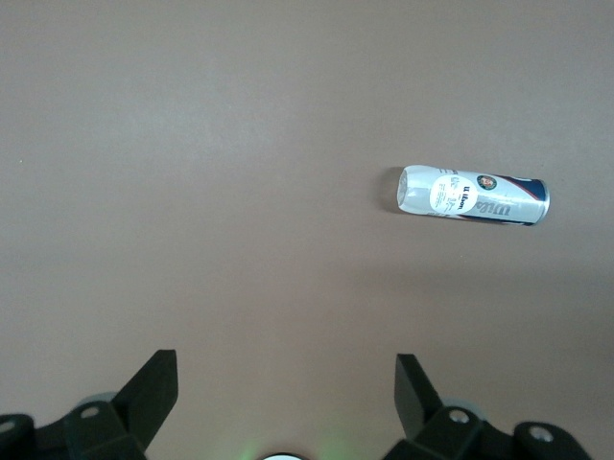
can position in the image: column 472, row 195
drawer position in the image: No drawer visible.
depth to the point at column 177, row 350 (meters): 0.677
camera range to the point at column 377, row 405 (meters): 0.688
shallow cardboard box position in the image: Shallow cardboard box not found.
